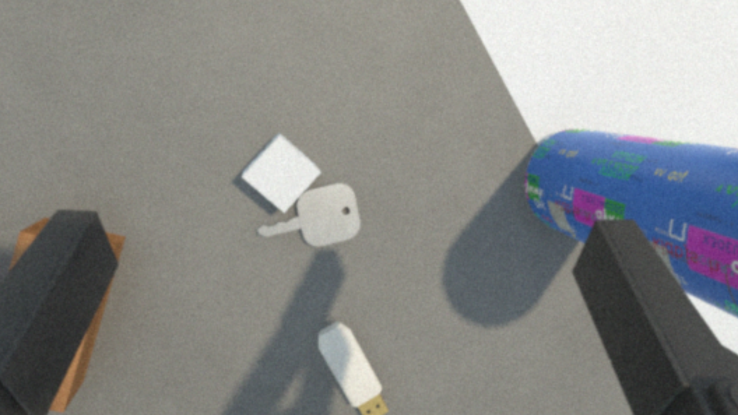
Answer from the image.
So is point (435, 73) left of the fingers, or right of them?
For point (435, 73), it's right.
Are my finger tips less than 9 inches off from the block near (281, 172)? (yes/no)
yes
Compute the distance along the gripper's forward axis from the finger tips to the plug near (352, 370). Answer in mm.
About 46 millimeters along the axis.
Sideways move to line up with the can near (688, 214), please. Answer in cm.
Should be 10.4 centimeters right.
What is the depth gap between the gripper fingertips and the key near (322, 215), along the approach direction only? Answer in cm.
Approx. 8.7 centimeters.
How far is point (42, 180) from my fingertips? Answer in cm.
Looks like 16.8 centimeters.
